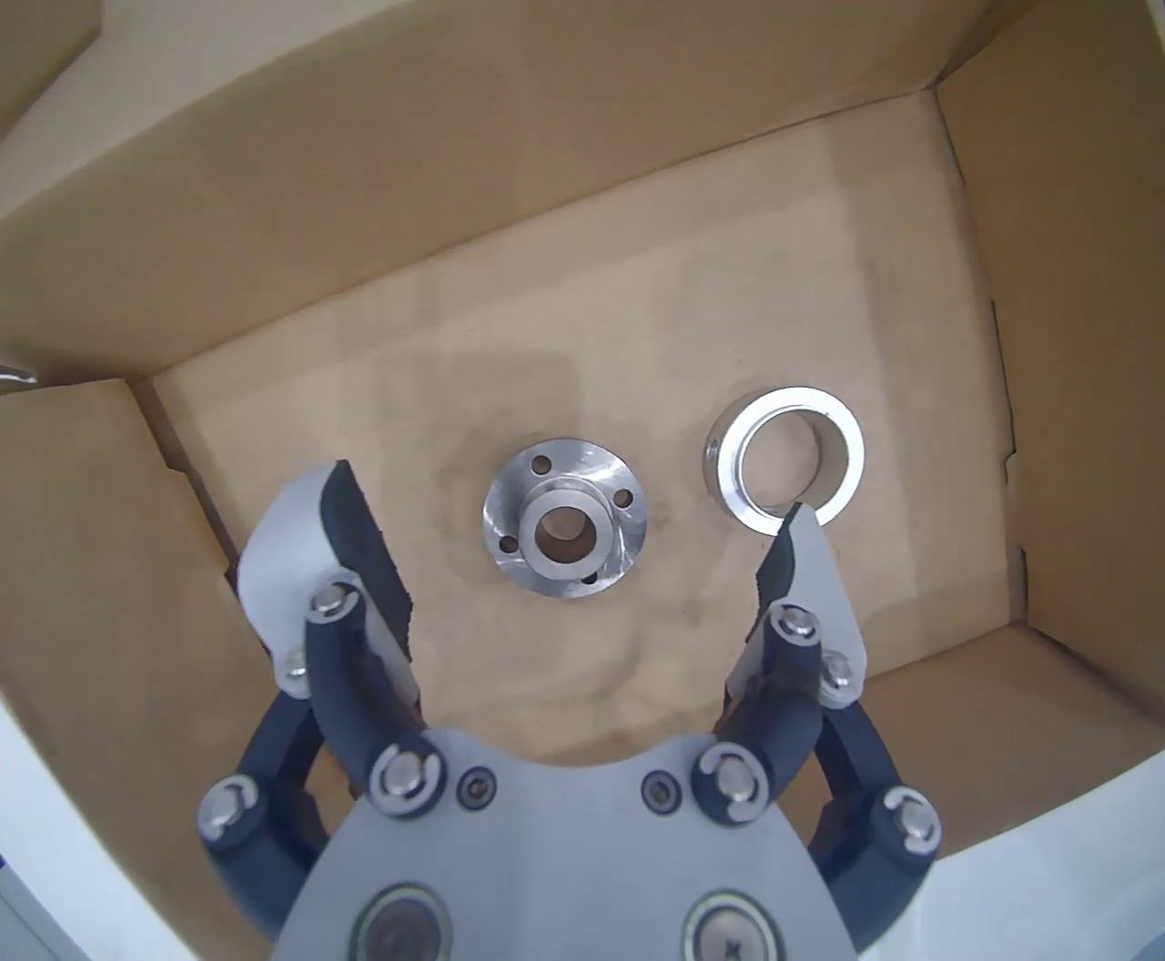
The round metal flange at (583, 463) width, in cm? 5.5 centimeters
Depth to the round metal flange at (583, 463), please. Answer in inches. 5.7 inches
